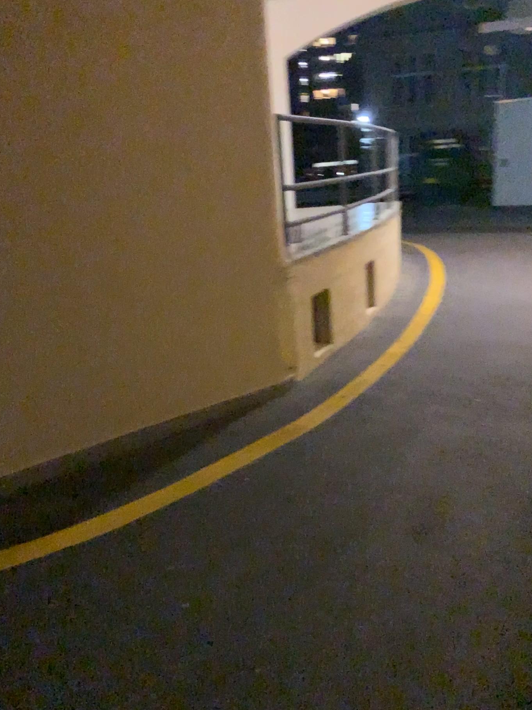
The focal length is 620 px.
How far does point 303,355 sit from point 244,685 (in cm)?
309

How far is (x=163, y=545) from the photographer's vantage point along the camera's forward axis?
2.56 meters

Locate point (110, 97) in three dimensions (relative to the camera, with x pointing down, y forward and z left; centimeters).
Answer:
(-133, 319, 80)

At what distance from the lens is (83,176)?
317 centimetres

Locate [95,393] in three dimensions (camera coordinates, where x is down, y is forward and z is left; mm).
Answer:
(212, 3445, 945)

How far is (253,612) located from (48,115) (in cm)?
243

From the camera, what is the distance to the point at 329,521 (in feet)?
8.69

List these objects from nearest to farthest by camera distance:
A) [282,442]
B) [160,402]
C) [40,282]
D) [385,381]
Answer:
[40,282]
[282,442]
[160,402]
[385,381]

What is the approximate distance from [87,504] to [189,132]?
2123 mm

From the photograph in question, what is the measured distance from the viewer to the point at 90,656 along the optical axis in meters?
2.01

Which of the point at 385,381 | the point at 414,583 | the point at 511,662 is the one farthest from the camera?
the point at 385,381

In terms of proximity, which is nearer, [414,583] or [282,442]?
[414,583]

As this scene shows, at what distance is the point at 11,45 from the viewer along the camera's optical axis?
2826 millimetres

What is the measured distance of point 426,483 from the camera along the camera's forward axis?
2867mm

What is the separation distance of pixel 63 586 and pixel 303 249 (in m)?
3.29

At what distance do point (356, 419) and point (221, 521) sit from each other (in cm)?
124

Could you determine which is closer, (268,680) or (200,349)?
(268,680)

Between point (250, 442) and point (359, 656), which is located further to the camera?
point (250, 442)

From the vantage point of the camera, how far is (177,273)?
3.68m

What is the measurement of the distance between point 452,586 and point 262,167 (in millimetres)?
2789

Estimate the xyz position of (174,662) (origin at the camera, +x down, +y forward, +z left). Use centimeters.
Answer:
(97, 196, 29)

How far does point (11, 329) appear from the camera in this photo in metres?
3.05

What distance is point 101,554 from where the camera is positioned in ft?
8.29
